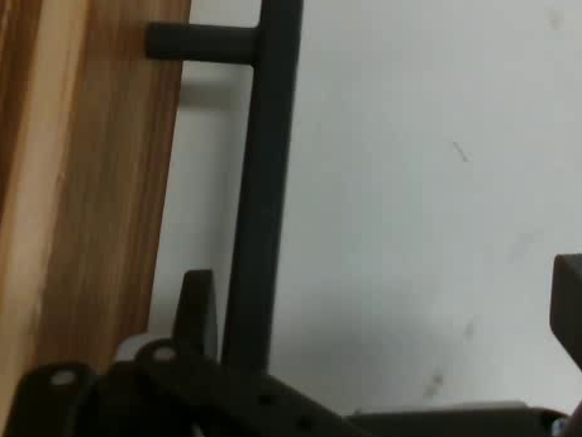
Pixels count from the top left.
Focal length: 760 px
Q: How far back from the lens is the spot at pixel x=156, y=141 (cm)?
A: The distance from the camera to the spot at pixel x=156, y=141 is 29.0 centimeters.
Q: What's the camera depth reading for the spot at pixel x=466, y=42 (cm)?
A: The depth of the spot at pixel x=466, y=42 is 32.0 centimeters.
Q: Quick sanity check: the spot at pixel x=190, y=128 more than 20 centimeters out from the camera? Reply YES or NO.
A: YES
